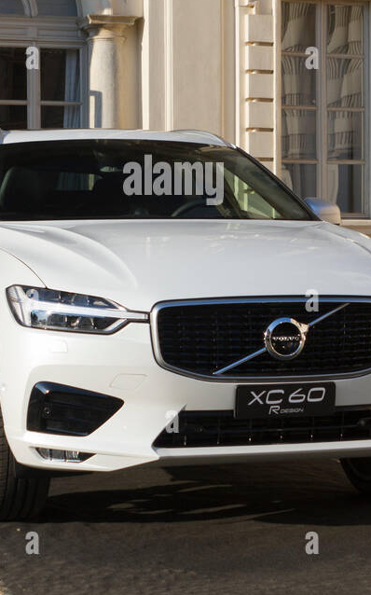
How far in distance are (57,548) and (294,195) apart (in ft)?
7.92

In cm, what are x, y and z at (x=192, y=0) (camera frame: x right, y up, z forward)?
(8, 318, 1421)

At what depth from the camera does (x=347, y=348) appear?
4796 millimetres

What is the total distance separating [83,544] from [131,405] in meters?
0.57

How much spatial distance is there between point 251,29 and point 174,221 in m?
9.05

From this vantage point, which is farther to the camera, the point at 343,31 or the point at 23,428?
the point at 343,31

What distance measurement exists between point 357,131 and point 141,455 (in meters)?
11.1

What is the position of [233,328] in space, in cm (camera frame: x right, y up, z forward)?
(17, -11, 465)

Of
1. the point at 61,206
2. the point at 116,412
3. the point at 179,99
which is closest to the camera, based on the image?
the point at 116,412

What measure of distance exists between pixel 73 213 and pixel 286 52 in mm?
9408

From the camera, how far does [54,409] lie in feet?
15.2

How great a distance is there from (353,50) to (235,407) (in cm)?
1116

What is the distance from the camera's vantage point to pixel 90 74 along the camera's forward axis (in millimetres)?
14210

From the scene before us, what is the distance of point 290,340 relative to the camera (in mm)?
4675

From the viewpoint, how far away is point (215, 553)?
4.67 m

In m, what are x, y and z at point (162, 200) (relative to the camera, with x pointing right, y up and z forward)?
(-0.10, 0.44, 6.05)

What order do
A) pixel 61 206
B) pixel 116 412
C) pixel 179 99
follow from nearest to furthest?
pixel 116 412
pixel 61 206
pixel 179 99

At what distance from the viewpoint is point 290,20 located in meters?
14.8

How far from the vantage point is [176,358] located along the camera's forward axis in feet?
15.1

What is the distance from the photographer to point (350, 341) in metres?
4.81

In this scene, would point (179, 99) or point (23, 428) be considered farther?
point (179, 99)

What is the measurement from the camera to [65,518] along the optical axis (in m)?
5.17

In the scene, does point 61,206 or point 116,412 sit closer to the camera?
point 116,412
